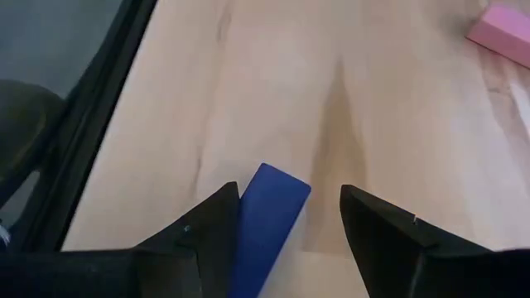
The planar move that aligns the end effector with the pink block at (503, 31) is thirteen centimetres right and seven centimetres up.
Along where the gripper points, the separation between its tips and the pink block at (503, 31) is eight centimetres.
